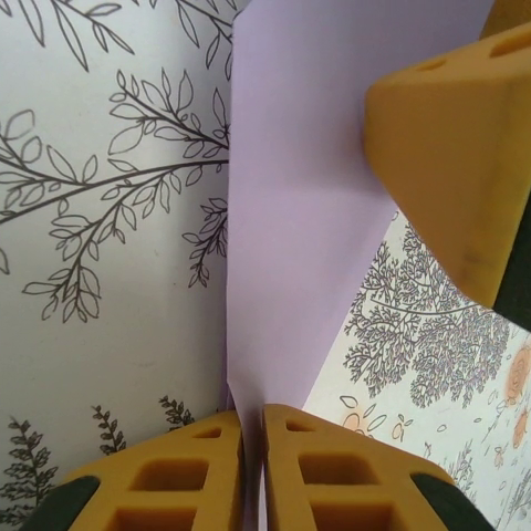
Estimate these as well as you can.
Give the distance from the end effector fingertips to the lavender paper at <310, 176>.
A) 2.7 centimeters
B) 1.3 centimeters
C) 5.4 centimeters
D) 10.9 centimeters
C

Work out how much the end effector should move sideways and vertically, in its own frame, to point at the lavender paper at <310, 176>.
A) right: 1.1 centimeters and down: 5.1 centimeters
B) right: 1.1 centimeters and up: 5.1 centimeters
B

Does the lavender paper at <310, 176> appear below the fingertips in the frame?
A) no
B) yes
A

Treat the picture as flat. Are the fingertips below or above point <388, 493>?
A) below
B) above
B

